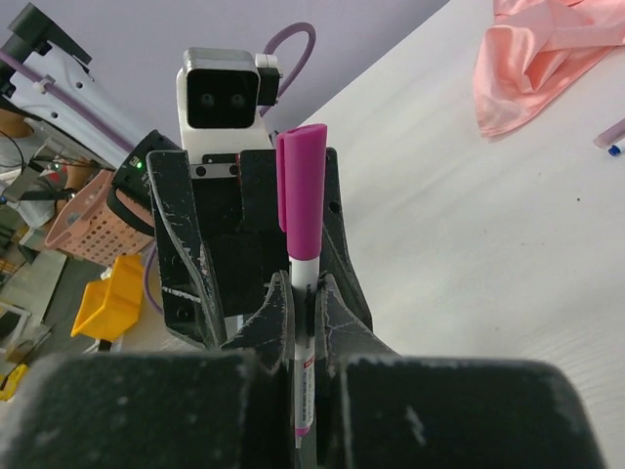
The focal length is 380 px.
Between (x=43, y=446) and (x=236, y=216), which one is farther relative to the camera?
(x=236, y=216)

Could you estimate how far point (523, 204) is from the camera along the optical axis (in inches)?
15.21

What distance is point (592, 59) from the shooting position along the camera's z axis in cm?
42.1

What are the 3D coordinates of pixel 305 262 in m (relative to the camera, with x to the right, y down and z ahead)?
(-0.002, 0.008, 0.120)

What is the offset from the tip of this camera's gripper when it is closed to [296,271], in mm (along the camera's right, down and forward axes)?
(-3, -6, -28)

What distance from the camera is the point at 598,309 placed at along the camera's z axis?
0.302 metres

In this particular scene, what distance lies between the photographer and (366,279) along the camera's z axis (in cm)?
46.7

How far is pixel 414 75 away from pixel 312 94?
0.245 m

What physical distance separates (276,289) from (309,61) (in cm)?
72.2

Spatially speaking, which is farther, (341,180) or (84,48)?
(84,48)

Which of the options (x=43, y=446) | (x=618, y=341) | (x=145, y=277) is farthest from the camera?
(x=145, y=277)

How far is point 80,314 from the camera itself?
803 mm

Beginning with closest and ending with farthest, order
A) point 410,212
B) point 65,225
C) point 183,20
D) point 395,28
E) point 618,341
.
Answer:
point 618,341
point 410,212
point 183,20
point 395,28
point 65,225

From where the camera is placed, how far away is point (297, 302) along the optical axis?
117 millimetres

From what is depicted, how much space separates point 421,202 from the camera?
475 millimetres

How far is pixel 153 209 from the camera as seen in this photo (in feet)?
0.667

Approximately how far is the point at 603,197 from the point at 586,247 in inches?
2.06

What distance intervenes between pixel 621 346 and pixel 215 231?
1.000 feet

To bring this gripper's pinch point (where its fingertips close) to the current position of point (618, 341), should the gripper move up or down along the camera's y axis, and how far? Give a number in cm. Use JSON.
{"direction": "down", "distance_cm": 6.3}

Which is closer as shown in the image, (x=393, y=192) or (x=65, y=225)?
(x=393, y=192)

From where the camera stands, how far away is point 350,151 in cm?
62.7

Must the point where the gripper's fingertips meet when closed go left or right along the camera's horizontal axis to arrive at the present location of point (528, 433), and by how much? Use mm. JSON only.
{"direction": "right", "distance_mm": 19}

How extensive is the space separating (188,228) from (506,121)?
0.402 m

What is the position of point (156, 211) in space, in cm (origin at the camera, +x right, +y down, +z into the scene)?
(-8.3, -1.3, 20.2)

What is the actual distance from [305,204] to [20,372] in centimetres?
372.8

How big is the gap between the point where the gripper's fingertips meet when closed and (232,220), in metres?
0.095

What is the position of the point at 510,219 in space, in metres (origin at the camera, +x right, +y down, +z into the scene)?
(0.203, -0.017, 0.388)
